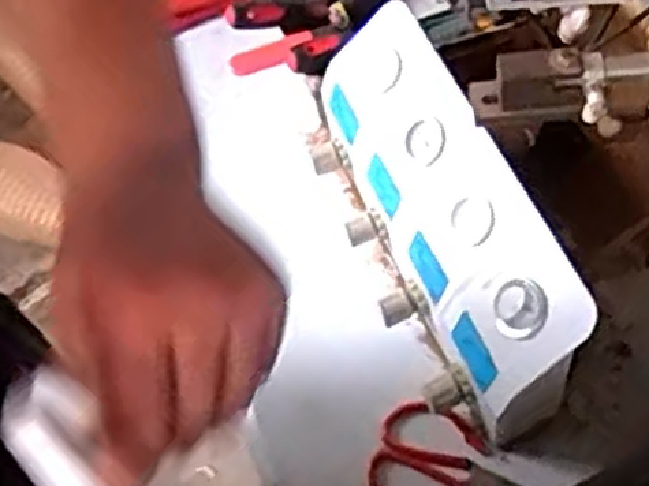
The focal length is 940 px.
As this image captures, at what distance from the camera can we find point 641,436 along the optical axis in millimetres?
826

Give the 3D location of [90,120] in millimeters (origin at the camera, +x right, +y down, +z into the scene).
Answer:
(-103, -56, 446)

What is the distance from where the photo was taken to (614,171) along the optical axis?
94.5 cm

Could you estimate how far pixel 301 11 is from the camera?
3.293 feet

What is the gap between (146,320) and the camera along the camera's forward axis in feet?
1.237

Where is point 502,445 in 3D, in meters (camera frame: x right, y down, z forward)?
(0.157, 0.178, 0.846)

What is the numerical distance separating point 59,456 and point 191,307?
6.9 cm

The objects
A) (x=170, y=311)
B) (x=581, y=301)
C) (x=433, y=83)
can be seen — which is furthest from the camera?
(x=433, y=83)

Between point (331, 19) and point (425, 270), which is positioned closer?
point (425, 270)

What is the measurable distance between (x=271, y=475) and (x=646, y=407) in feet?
1.098

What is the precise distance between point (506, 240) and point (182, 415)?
44.6 cm

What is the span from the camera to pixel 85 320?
1.256 feet

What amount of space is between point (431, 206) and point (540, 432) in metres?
0.226

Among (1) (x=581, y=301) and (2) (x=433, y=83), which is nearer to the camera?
(1) (x=581, y=301)

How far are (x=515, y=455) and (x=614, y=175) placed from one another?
0.986ft

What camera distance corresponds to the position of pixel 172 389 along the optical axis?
376 millimetres

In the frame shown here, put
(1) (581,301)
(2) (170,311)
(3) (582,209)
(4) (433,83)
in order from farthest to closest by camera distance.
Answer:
(3) (582,209) → (4) (433,83) → (1) (581,301) → (2) (170,311)

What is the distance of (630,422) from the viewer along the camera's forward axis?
0.837 meters

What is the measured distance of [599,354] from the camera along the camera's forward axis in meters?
0.879

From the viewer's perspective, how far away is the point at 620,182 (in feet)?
3.051

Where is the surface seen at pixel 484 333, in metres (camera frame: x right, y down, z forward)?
(0.131, 0.074, 0.775)

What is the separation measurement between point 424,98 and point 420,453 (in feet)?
1.031

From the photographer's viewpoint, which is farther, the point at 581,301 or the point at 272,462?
the point at 272,462
